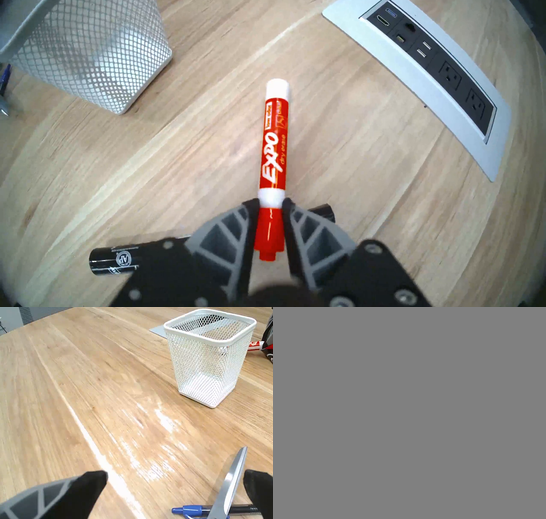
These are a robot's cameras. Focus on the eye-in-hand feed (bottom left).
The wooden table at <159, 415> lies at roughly 0.303m from the camera.
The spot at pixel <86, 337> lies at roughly 0.574m from the camera.
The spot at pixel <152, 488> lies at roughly 0.221m from the camera.
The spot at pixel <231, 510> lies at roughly 0.177m from the camera.
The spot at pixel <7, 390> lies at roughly 0.435m from the camera.
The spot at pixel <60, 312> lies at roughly 0.832m from the camera.
